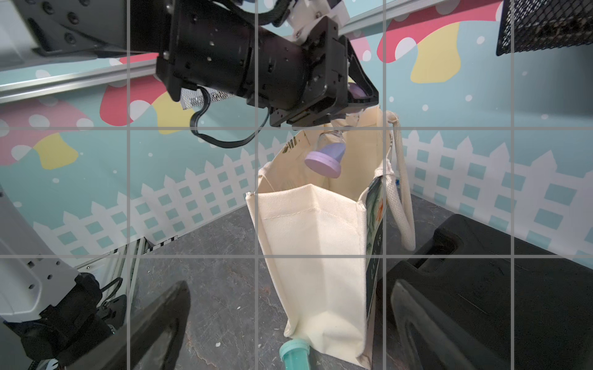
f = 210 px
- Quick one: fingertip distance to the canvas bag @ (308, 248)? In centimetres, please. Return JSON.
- {"value_cm": 15.0}
